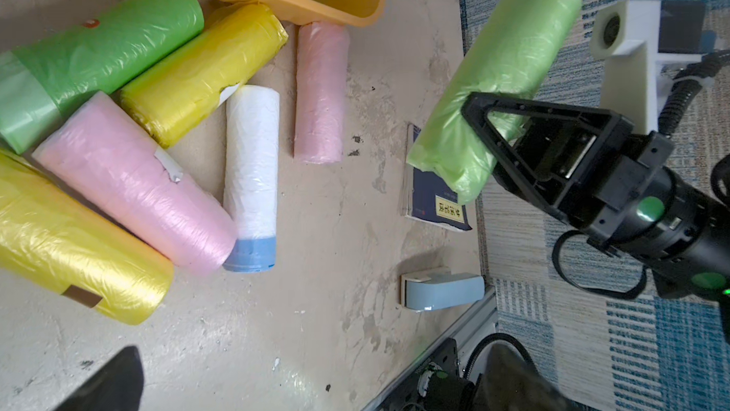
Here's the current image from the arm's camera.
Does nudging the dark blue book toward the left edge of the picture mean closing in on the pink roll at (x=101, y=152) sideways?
Yes
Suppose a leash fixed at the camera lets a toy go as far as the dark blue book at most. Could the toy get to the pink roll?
Yes
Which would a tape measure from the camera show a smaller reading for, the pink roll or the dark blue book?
The pink roll
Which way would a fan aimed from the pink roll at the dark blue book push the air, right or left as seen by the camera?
Right
